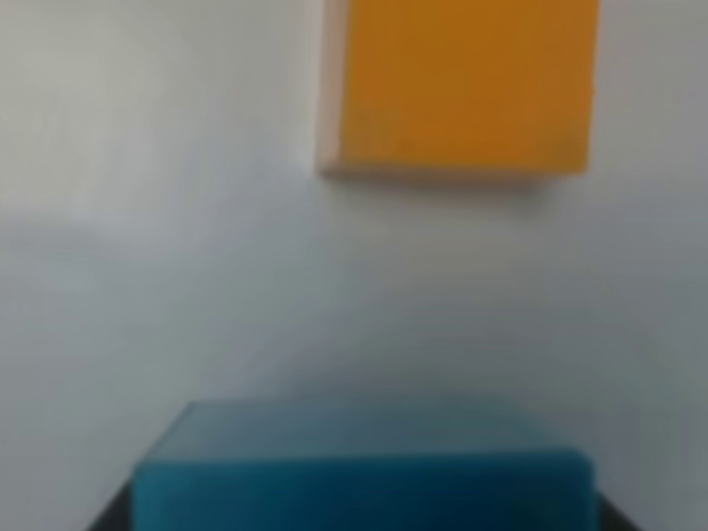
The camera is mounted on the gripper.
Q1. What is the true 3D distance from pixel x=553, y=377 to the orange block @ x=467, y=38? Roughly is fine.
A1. Close to 8cm.

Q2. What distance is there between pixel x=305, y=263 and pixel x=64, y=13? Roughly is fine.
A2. 7cm

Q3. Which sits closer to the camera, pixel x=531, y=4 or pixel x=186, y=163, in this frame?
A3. Pixel x=531, y=4 is nearer the lens.

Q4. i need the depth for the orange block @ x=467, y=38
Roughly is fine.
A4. Roughly 16cm.

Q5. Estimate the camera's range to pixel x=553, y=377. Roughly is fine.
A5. 21cm or so.

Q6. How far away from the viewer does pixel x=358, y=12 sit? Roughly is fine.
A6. 16cm or so.

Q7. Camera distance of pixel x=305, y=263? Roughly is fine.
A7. Maybe 20cm.

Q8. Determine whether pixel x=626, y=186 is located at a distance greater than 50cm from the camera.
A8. No

